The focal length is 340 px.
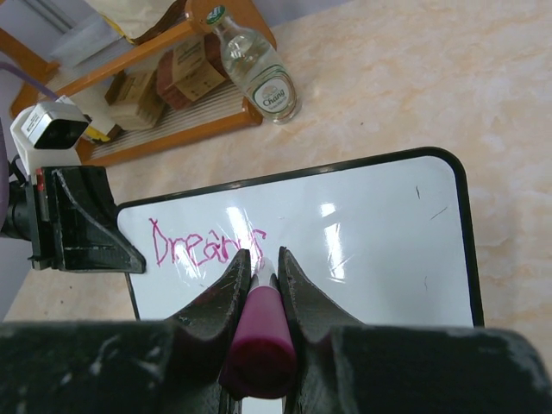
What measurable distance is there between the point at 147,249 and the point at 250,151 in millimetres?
240

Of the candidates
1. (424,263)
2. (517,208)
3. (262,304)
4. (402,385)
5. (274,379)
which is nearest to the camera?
(402,385)

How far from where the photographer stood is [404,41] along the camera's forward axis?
1.435ft

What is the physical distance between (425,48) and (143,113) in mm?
480

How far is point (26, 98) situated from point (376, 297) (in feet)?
2.52

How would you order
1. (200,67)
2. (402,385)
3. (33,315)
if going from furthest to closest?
(33,315) > (200,67) > (402,385)

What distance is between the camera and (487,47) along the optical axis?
36.9 centimetres

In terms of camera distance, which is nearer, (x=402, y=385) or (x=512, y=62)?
(x=402, y=385)

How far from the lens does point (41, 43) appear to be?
737 mm

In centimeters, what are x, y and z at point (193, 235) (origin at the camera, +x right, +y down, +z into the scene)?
(-7.0, 2.1, 28.6)

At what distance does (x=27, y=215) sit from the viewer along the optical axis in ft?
1.04

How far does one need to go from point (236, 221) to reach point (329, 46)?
1.229 feet

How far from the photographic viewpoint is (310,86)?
1.618 ft

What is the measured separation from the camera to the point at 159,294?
1.034ft

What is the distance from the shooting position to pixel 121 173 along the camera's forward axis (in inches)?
26.43

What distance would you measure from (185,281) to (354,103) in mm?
303

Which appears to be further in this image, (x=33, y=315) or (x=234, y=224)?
(x=33, y=315)

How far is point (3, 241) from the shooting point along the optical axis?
2.284ft

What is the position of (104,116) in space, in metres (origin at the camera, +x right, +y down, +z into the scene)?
(-0.345, -0.189, 0.676)

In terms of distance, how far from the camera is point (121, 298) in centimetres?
50.6

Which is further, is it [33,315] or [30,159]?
[33,315]

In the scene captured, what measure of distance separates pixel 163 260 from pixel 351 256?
17.2 centimetres

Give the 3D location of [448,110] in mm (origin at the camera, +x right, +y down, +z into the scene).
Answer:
(186, -107, 361)
